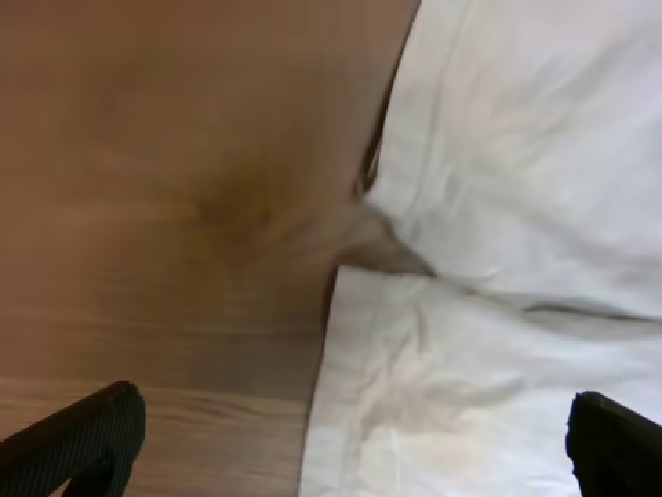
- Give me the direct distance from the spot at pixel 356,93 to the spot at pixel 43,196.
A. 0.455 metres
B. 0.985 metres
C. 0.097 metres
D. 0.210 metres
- D
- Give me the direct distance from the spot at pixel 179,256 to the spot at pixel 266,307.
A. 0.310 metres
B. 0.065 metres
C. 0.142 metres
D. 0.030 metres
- B
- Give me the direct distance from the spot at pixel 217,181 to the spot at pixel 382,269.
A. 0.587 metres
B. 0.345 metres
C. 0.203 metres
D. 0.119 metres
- D
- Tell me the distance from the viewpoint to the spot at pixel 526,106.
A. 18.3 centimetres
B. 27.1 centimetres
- B
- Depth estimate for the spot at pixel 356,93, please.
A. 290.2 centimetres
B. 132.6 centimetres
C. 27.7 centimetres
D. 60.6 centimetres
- C
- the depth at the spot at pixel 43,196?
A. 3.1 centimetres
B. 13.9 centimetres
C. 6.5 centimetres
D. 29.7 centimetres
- D
